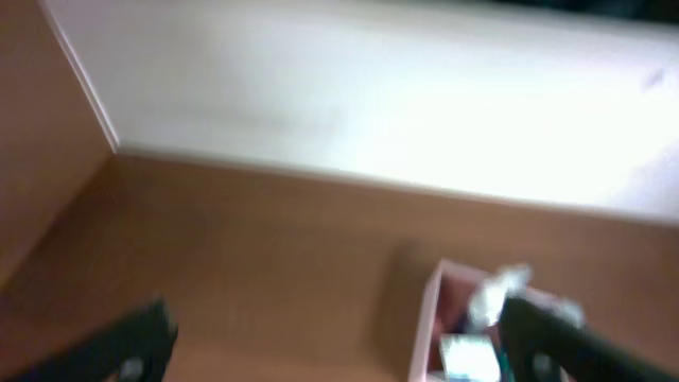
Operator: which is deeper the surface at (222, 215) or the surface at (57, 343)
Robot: surface at (222, 215)
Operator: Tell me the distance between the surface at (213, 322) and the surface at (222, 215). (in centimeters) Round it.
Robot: 22
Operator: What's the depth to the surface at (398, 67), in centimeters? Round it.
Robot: 62
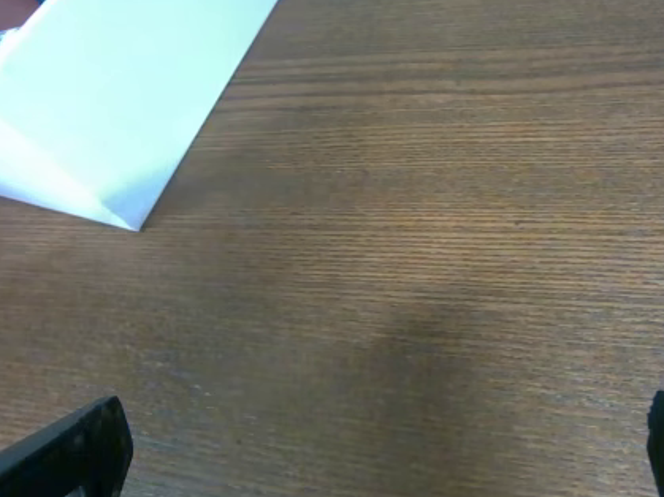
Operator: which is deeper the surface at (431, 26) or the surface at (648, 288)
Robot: surface at (431, 26)
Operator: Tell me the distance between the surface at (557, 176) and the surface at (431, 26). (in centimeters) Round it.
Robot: 11
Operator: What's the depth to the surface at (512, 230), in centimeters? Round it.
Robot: 20
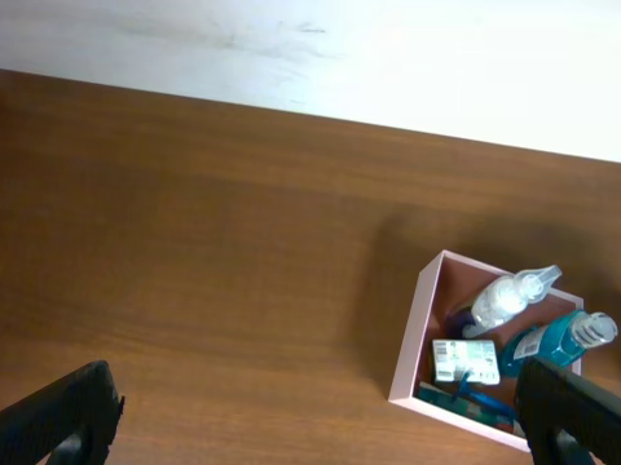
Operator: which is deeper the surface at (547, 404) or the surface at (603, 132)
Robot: surface at (603, 132)
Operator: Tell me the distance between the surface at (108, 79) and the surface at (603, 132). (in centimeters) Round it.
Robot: 84
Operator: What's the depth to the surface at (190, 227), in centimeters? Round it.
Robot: 62
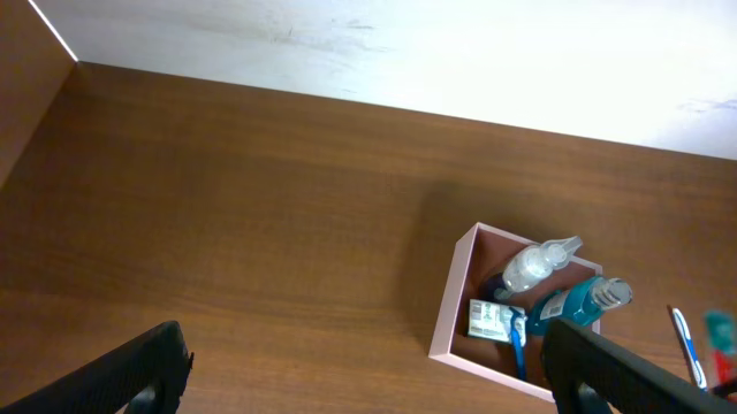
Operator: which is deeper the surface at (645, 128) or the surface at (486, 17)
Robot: surface at (645, 128)
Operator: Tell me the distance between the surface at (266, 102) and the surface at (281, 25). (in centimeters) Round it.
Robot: 16
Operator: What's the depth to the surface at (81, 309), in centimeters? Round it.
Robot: 52
